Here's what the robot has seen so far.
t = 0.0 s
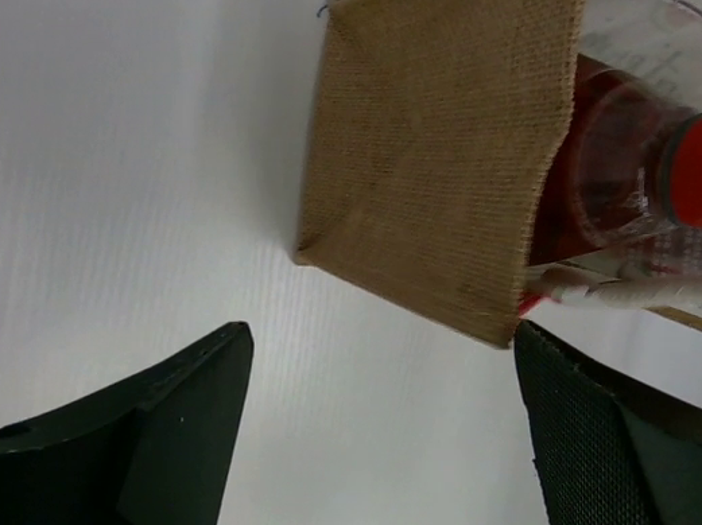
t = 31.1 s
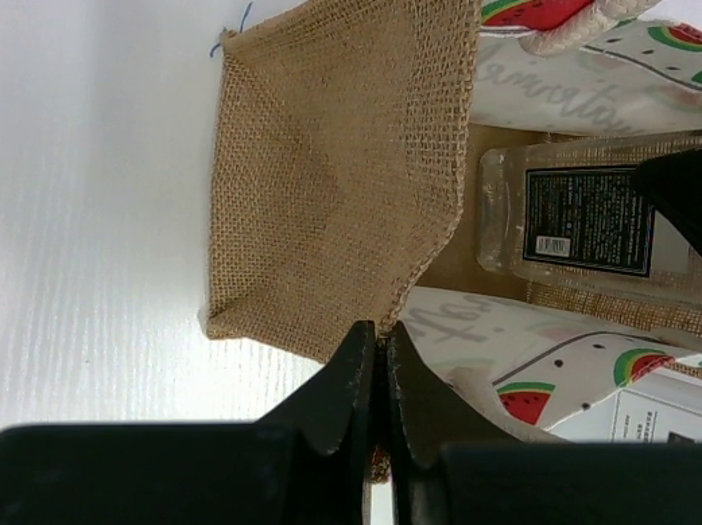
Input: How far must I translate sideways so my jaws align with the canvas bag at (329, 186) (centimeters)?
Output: left 2
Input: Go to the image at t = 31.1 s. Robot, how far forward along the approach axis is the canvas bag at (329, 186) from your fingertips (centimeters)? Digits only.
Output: 7
